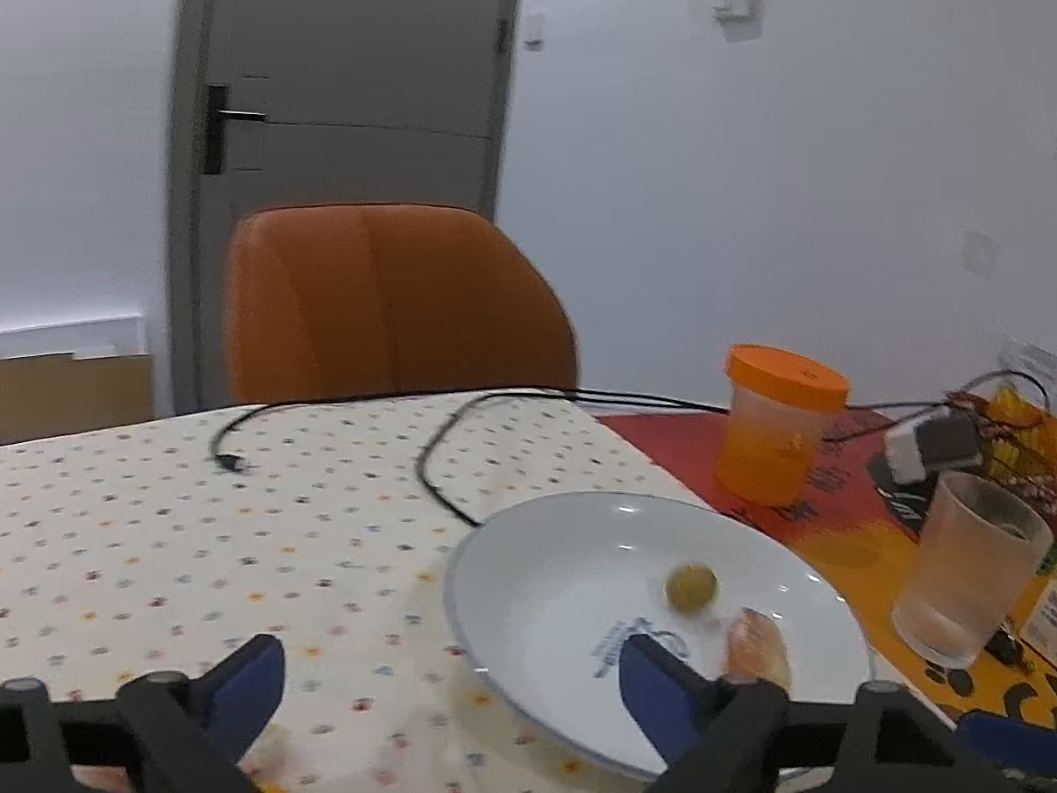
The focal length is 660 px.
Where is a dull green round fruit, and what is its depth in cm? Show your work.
Position in the image: (689, 583)
Opposite edges: (671, 607), (710, 568)
Size in pixels = √((710 − 671)² + (607 − 568)²) = 55 px
Physical size ≈ 2.9 cm
Depth = focal length × physical size ÷ size in pixels = 660 × 2.9 ÷ 55 = 34.8 cm
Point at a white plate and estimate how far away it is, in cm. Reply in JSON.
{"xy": [547, 587], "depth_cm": 33.6}
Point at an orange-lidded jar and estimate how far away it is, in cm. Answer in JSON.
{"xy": [786, 396], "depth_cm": 42.9}
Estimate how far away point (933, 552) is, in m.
0.309
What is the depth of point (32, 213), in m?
1.243
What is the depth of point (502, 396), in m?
0.595
